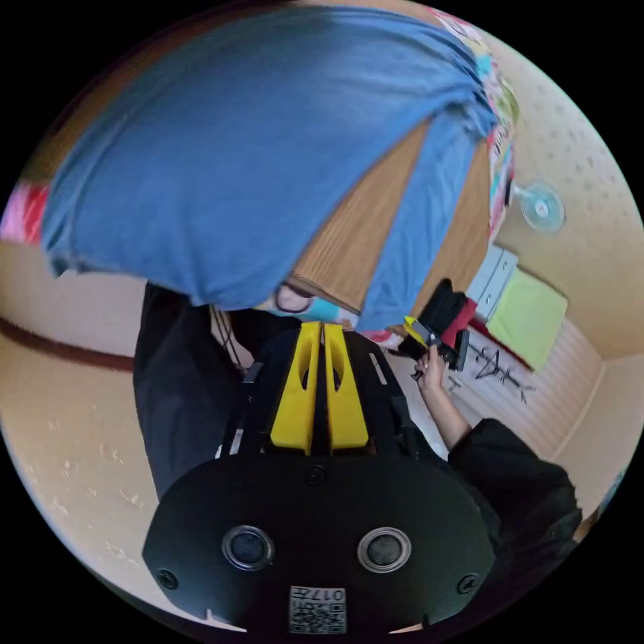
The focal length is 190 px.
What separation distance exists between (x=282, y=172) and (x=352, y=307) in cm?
23.4

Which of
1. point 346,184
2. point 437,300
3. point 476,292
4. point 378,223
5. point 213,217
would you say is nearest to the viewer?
point 213,217

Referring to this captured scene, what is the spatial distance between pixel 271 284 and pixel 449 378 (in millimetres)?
2490

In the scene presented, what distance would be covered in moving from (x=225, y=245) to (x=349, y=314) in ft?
0.756

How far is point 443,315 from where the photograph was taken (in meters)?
0.646

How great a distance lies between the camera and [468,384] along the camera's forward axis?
6.136ft

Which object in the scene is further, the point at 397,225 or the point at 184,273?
the point at 397,225

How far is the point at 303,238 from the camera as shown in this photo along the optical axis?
198 millimetres

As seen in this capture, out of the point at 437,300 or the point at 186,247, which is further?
the point at 437,300

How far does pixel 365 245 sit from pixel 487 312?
2.035m

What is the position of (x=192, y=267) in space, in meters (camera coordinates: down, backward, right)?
(-0.059, -0.148, -0.126)

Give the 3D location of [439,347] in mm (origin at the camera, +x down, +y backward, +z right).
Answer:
(48, -444, 301)

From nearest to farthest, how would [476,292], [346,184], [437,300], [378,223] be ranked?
[346,184], [378,223], [437,300], [476,292]

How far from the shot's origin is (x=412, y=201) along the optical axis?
266mm

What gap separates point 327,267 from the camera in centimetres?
24.7

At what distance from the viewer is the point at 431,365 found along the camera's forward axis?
0.429m

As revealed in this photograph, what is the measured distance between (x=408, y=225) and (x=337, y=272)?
17.6 cm

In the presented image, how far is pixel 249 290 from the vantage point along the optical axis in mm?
194

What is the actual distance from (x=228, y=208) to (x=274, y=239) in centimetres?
5.8

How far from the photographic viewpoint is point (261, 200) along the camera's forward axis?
0.148 meters

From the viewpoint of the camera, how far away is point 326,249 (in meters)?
0.229

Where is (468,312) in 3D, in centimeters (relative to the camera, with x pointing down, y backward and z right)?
(-6.9, -62.1, 57.2)

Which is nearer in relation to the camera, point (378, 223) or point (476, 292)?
point (378, 223)
